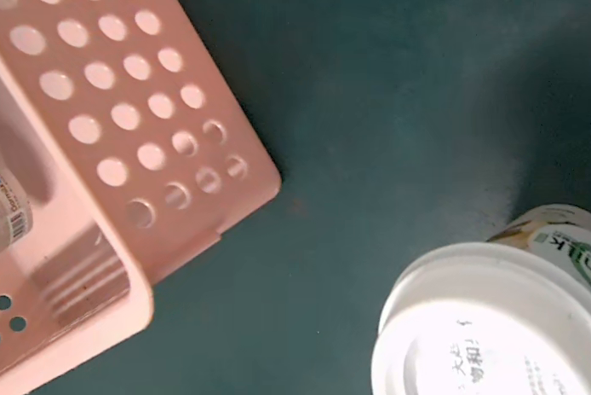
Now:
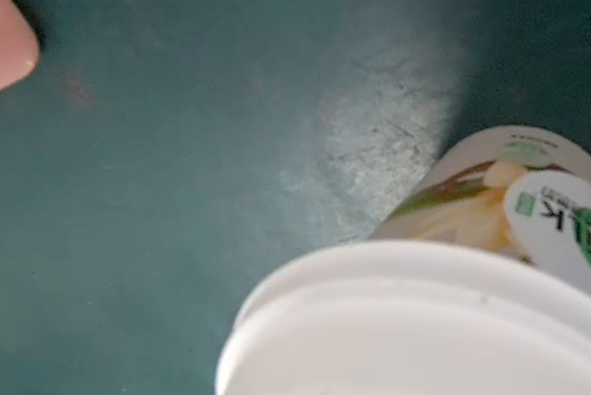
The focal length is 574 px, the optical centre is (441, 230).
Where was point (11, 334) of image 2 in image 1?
[237, 376]
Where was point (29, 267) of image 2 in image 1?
[255, 324]
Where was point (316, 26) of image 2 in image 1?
[431, 156]
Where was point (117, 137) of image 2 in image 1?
[317, 232]
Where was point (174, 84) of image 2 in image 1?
[351, 197]
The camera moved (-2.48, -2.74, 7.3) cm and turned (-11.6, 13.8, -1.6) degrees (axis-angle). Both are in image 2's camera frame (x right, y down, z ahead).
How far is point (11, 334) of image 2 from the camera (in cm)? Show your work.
Same point in image 1: (237, 376)
Lens distortion: small, but non-square pixels can throw off triangulation
Depth ≈ 21.5 cm
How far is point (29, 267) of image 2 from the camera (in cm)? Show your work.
Same point in image 1: (255, 324)
Lens distortion: small, but non-square pixels can throw off triangulation
Depth ≈ 19.1 cm
